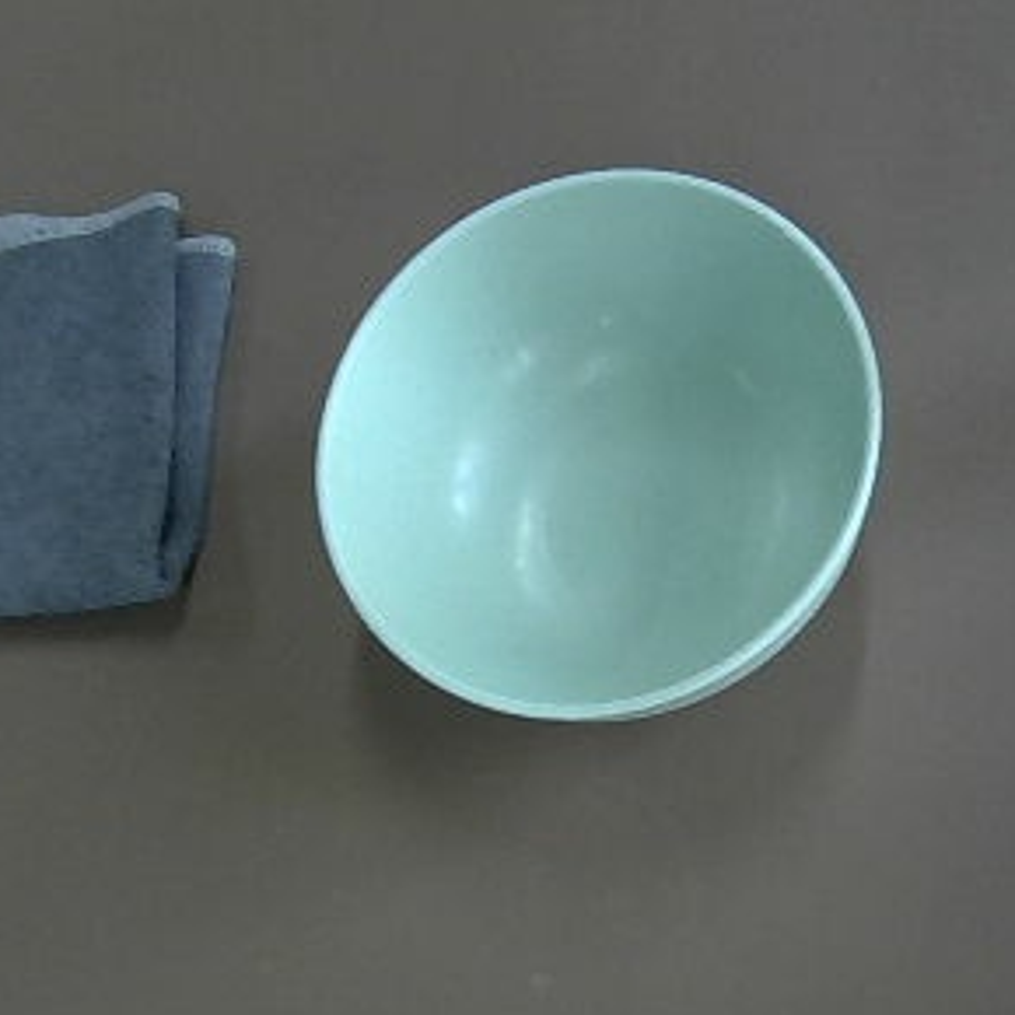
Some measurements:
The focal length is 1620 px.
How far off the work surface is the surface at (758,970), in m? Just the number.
0.000
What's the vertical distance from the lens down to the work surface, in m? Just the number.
0.382
